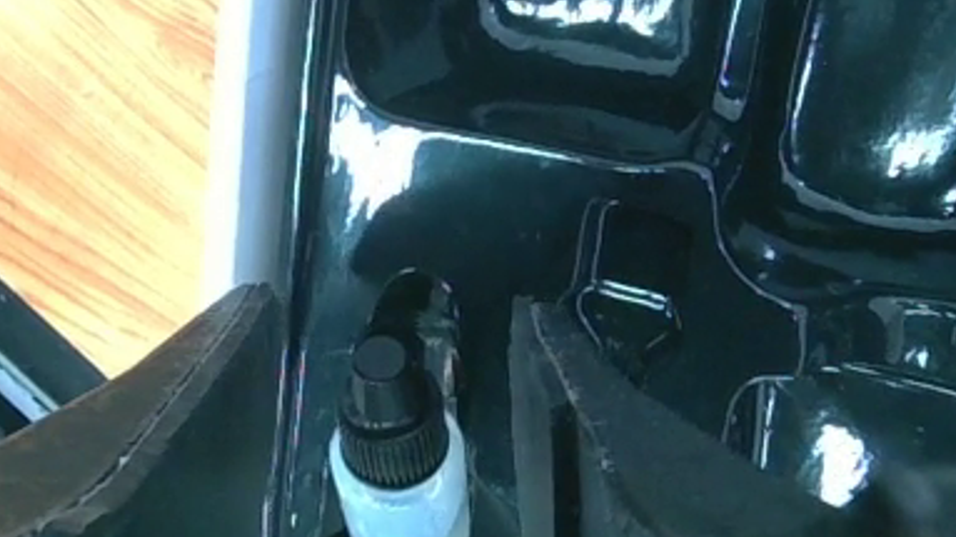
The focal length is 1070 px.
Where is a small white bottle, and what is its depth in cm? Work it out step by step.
Pixel: (395, 453)
Edge pixels: (330, 460), (465, 460)
Size in pixels = 465 - 330 = 135 px
Actual size: about 2.1 cm
Depth = focal length * actual size / size in pixels = 1070 * 2.1 / 135 = 16.6 cm
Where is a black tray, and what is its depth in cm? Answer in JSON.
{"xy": [867, 63], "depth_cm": 14.2}
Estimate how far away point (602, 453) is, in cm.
8.7
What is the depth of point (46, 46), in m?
0.246
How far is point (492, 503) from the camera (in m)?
0.172
